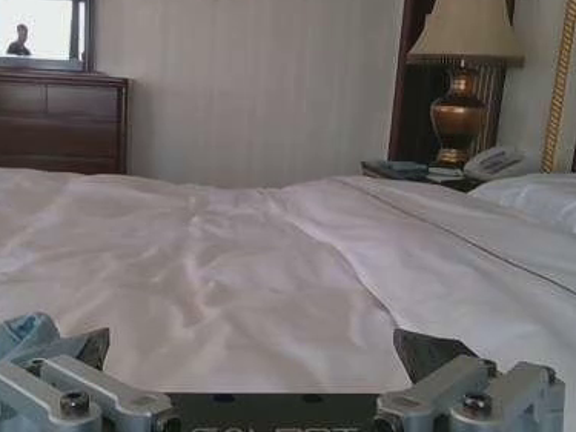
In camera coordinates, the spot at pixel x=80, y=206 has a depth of 120 cm.
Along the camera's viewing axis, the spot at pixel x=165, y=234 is 108 cm out.
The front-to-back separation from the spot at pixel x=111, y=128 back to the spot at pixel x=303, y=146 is 70 cm.
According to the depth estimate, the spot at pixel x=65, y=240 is 95 cm from the camera.
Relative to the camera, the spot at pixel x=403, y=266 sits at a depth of 82 cm.
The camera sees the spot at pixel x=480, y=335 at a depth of 61 cm.
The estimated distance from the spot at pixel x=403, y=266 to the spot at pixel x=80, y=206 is 70 cm.
